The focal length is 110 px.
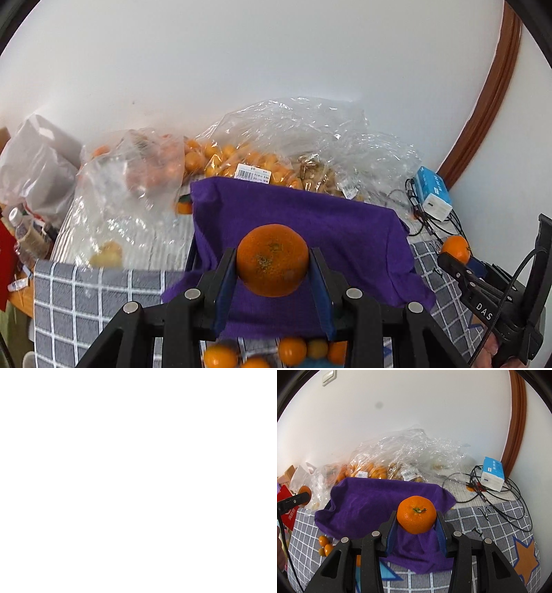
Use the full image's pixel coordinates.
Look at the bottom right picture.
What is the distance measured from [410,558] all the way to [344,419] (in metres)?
0.523

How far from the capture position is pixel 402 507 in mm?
106

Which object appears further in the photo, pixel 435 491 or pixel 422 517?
pixel 435 491

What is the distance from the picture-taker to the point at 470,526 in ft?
0.720

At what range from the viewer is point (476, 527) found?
0.212 meters

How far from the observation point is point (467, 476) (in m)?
0.362

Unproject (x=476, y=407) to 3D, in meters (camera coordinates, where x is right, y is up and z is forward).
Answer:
(0.228, 0.299, 0.268)

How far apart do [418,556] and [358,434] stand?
0.463 metres

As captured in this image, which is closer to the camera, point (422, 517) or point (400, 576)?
point (422, 517)

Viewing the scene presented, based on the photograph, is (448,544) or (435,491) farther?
(435,491)

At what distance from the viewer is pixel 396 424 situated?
1.100ft

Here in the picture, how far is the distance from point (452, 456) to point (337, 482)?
1.447 ft

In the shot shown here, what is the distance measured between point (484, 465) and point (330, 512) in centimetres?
54.7

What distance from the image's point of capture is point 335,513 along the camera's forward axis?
25.1 centimetres

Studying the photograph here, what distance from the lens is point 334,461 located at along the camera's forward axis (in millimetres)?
427

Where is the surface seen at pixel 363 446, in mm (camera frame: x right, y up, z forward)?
(-193, 145, 330)

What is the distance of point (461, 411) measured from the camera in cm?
29.1
